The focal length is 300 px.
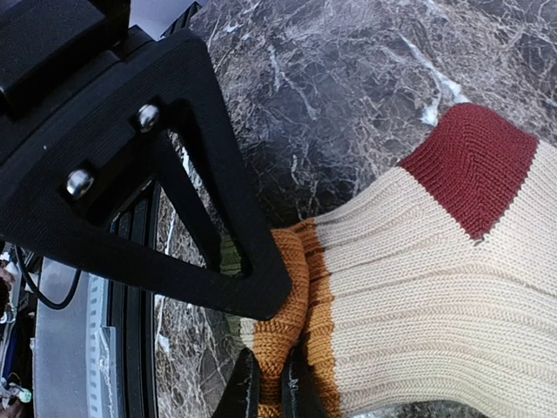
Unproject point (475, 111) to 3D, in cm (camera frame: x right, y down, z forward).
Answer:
(6.1, -2.9, 7.1)

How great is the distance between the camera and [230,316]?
4.98 inches

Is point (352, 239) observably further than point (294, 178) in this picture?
No

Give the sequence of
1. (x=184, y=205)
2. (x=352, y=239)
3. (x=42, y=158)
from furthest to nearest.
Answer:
1. (x=184, y=205)
2. (x=352, y=239)
3. (x=42, y=158)

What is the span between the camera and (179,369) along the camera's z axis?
0.137m

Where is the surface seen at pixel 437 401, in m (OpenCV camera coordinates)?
(0.049, 0.056, 0.065)

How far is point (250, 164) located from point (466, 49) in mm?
114

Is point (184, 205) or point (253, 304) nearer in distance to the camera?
point (253, 304)

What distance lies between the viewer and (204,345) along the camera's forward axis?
0.131 metres

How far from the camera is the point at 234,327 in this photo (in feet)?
0.403

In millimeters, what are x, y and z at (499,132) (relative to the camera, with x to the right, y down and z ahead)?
(65, -22, 65)

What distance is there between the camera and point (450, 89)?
3.58 inches

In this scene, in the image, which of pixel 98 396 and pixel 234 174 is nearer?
pixel 234 174

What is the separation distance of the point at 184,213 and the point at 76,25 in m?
0.081

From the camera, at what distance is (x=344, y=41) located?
0.133 m

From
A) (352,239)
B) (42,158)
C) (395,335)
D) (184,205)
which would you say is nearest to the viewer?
(42,158)

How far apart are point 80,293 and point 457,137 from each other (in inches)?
13.11

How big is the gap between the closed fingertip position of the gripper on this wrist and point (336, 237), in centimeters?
4.8

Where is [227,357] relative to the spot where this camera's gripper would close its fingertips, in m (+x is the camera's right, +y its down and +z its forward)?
(-0.019, 0.013, 0.027)

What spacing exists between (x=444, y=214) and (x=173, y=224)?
0.152 meters

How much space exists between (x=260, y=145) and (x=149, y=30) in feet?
1.334

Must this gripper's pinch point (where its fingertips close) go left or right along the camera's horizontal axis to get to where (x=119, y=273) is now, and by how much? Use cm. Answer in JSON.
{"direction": "left", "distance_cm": 3.4}

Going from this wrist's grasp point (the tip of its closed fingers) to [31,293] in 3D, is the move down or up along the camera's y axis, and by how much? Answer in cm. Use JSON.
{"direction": "down", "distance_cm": 12.6}

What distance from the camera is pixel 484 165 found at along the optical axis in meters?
0.066

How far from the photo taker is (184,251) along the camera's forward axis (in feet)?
0.538

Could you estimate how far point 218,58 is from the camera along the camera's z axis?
0.218 metres

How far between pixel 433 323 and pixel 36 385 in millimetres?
630
